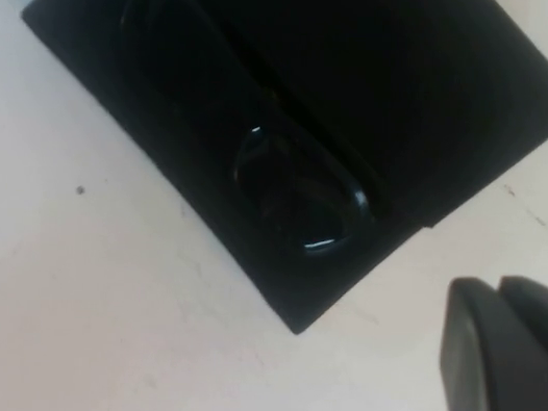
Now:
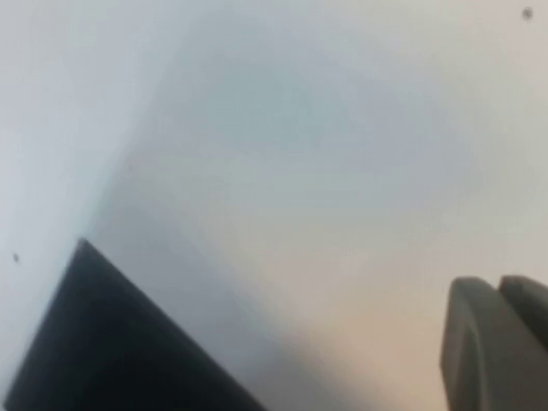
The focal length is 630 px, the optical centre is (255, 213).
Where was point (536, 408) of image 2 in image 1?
on the gripper
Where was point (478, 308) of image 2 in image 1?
on the gripper
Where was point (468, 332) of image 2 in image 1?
on the gripper
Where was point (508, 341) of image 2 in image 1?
on the gripper
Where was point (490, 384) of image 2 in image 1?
on the gripper
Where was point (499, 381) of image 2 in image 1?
on the gripper
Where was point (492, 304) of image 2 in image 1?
on the gripper
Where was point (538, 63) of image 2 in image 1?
out of view
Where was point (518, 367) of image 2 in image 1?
on the gripper
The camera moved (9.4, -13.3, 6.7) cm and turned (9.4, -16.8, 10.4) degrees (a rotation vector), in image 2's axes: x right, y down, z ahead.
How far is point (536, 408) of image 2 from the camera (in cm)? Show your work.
Same point in image 1: it moves with the camera, so can't triangulate
Depth by eye ~ 7.8 cm
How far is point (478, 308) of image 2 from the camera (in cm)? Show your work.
Same point in image 1: it moves with the camera, so can't triangulate
Depth by eye ~ 10.3 cm
